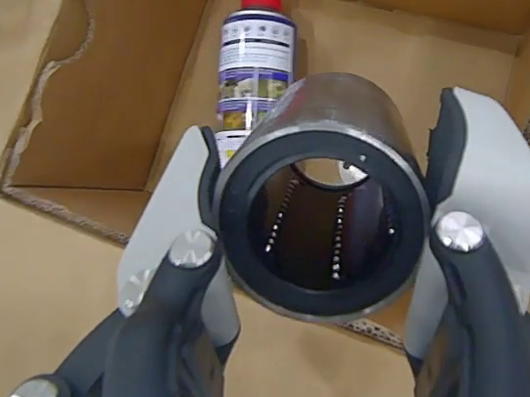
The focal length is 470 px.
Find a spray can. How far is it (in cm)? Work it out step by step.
Position in the image: (259, 37)
Endpoints: (218, 69), (293, 73)
Size in pixels = sqrt((293 - 218)**2 + (73 - 69)**2) = 75 px
Actual size ~ 5.8 cm
Depth = focal length * actual size / size in pixels = 470 * 5.8 / 75 = 36.3 cm
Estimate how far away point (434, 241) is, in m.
0.082
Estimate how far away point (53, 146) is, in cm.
32.2
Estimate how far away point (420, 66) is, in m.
0.403
